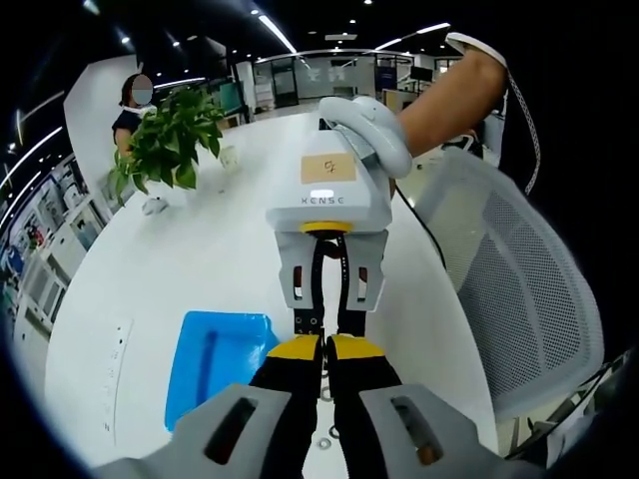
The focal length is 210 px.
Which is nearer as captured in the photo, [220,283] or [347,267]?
[347,267]

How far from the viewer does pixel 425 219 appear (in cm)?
39.4

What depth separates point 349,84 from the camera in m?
5.042

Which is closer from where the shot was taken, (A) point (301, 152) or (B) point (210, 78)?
(A) point (301, 152)

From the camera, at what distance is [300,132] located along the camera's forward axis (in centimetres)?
96.9

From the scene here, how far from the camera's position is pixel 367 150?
97mm

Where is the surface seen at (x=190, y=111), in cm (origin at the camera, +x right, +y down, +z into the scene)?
(-36.3, -35.0, 40.5)

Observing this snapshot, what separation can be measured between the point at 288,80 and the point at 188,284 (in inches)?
268.21

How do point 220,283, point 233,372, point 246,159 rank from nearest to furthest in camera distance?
point 233,372, point 220,283, point 246,159

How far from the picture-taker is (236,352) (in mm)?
231

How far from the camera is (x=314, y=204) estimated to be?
0.301 feet

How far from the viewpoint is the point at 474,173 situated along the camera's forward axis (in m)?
0.284

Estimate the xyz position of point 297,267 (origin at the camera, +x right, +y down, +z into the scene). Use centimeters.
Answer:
(-2.1, 2.1, 16.3)

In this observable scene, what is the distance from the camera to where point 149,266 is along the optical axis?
0.362m

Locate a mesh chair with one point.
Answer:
(510,299)

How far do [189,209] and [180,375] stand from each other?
48.9cm

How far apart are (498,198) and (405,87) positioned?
5.730 metres

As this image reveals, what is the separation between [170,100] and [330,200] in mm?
608
